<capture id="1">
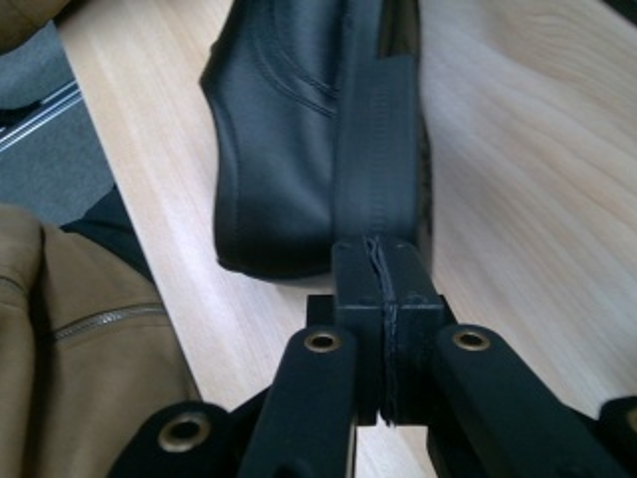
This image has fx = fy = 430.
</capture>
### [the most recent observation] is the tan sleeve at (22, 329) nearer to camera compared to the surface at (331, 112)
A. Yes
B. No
B

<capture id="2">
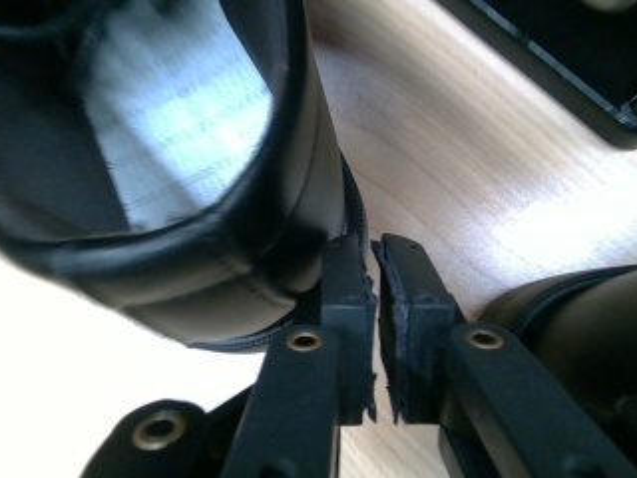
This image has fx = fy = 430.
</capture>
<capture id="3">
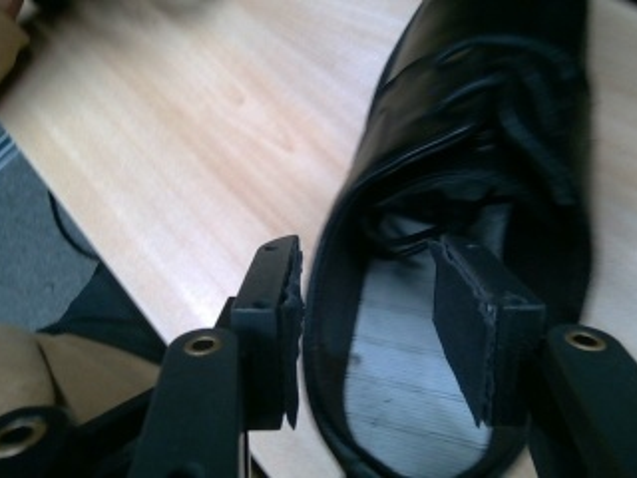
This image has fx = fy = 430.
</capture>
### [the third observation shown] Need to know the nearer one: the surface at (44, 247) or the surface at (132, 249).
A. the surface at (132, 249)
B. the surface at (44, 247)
A

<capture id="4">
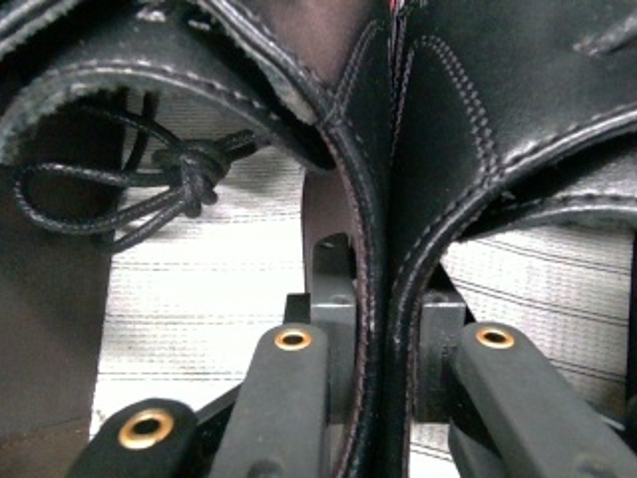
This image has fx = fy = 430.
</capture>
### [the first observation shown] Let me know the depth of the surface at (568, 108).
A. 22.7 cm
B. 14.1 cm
A

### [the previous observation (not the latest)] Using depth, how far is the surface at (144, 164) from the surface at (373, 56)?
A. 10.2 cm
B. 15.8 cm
B

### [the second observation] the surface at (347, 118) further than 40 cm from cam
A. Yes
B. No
B

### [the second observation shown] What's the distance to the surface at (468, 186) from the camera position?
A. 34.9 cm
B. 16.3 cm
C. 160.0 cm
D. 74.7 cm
B

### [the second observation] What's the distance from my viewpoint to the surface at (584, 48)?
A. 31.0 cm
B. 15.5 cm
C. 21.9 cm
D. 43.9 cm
B

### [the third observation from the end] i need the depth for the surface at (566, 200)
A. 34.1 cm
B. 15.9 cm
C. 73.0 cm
B

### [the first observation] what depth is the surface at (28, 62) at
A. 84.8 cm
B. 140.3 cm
B

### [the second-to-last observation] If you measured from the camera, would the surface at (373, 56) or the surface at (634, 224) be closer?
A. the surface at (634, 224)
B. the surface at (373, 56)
A

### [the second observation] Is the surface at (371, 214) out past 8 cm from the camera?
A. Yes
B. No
A

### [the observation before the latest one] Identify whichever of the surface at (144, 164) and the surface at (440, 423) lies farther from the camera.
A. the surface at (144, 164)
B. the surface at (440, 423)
A

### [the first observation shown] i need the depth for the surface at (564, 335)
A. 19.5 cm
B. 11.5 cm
A

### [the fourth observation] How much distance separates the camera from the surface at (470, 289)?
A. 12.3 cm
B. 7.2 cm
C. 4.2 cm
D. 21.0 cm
D

